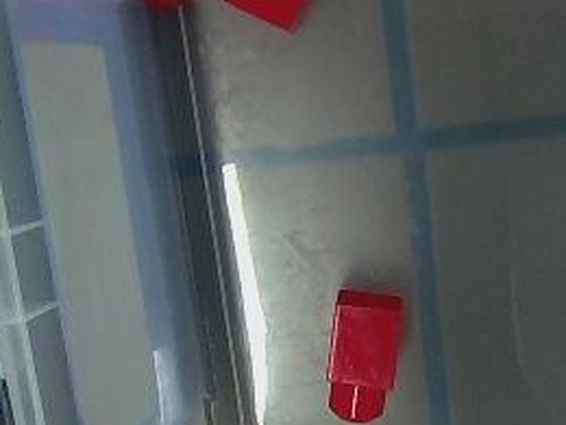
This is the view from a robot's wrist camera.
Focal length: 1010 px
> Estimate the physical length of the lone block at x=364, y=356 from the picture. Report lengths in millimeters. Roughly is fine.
61 mm
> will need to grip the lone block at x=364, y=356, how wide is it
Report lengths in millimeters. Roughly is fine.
31 mm
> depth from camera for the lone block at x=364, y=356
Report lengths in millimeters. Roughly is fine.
455 mm
